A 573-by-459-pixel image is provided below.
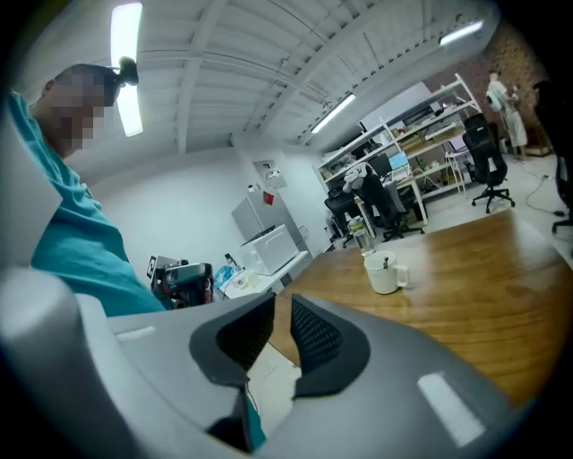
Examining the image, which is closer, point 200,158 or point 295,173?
point 200,158

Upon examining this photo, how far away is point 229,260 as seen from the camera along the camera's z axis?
213.0 cm

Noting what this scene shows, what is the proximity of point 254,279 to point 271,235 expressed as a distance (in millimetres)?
410

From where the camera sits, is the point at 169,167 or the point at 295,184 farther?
the point at 295,184

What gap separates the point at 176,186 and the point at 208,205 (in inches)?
26.35

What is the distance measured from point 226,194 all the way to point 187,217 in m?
0.812

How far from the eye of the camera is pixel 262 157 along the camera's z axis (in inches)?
113.22

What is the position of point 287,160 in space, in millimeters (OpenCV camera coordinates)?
(34, -1704, 3295)

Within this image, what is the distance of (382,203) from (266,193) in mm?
1777

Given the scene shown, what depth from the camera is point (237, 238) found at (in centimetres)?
234.2

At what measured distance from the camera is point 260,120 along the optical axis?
2.568m

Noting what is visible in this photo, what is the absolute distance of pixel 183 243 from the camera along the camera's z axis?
1840 millimetres

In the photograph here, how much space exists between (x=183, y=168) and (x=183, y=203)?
2.307ft

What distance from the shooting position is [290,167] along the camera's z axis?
329.6 cm

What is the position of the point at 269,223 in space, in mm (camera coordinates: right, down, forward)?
(-261, -47, 2001)

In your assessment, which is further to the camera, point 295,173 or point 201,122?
point 295,173

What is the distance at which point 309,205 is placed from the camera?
336.7 cm

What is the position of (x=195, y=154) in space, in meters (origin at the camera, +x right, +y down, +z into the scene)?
(-1.798, -1.428, 2.195)

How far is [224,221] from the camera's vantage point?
227.1 cm

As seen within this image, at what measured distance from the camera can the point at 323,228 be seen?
3.473 metres

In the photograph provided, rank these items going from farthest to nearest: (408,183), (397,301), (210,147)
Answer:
(210,147)
(408,183)
(397,301)

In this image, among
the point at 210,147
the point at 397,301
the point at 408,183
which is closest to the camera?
the point at 397,301

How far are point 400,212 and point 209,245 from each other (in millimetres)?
3077
